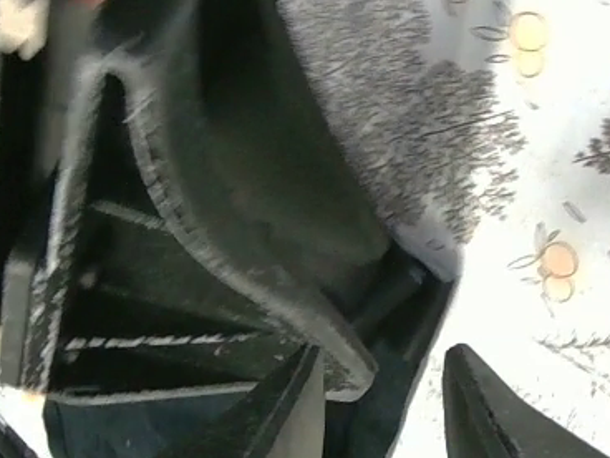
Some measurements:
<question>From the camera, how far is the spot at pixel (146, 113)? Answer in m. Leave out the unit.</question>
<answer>0.105</answer>
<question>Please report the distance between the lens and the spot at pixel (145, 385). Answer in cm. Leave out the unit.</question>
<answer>17.1</answer>
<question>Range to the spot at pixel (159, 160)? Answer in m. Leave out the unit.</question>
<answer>0.112</answer>
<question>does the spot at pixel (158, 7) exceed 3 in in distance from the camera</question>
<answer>yes</answer>
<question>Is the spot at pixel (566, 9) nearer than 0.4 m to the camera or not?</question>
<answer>yes</answer>
